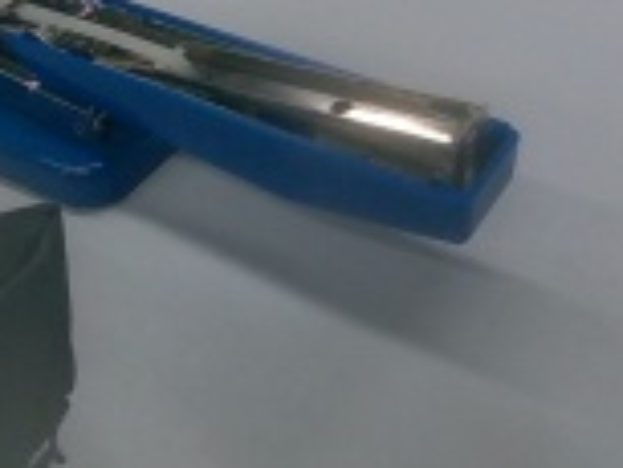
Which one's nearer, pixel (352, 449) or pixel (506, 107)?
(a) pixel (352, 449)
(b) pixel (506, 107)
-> a
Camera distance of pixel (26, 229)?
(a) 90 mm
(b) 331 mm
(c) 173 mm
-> a
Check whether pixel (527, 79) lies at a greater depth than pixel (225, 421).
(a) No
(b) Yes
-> b
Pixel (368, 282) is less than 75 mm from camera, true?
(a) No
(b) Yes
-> a
